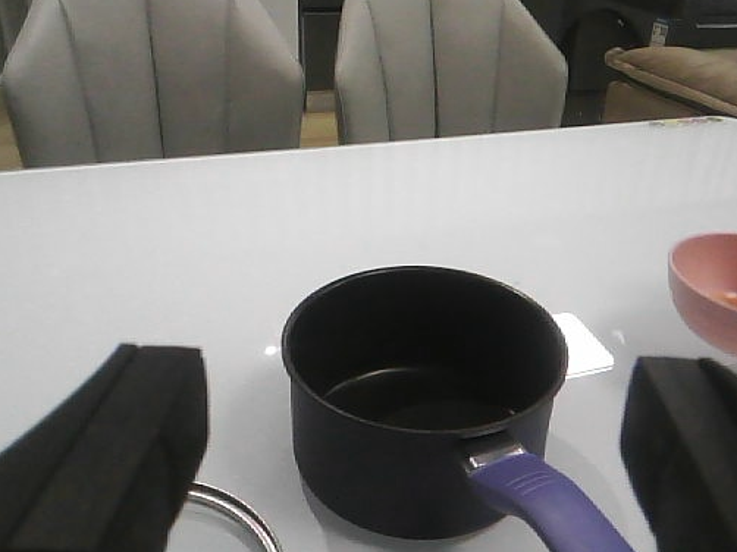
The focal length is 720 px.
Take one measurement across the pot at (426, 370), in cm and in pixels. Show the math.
Actual size ≈ 14.2 cm
Edge pixels: (458, 535), (542, 308)
Size in the image = √((542 − 458)² + (535 − 308)²) = 242 px
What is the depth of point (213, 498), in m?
0.42
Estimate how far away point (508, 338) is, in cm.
47.8
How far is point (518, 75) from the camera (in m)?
1.42
